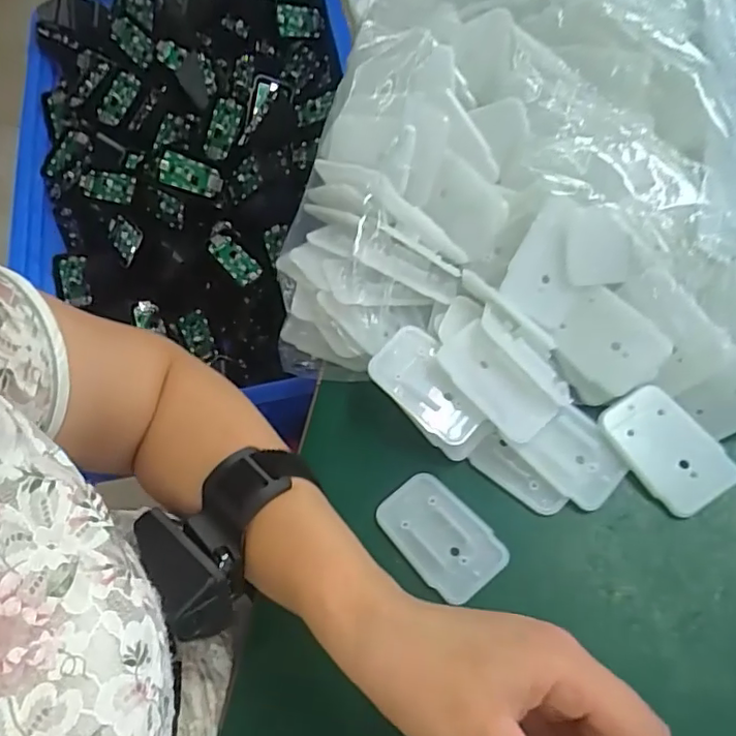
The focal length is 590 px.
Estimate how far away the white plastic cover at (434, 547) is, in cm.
33.7
